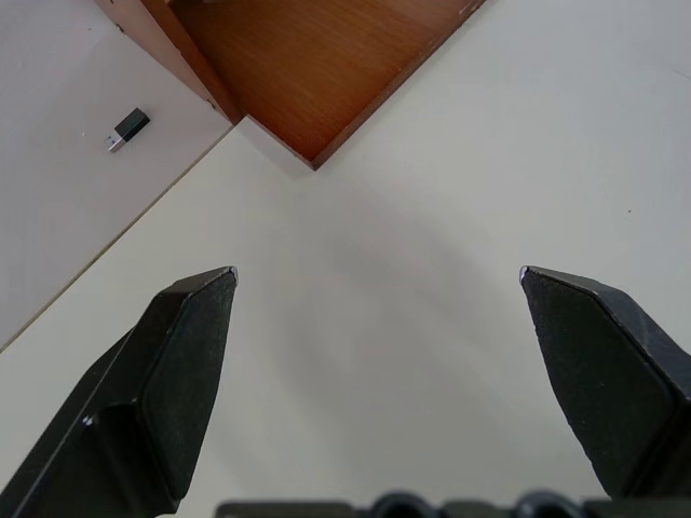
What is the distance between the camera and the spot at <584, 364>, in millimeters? 78 mm
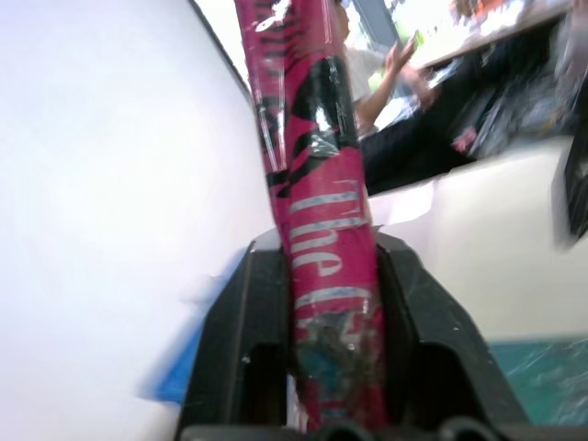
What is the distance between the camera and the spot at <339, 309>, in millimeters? 65 mm
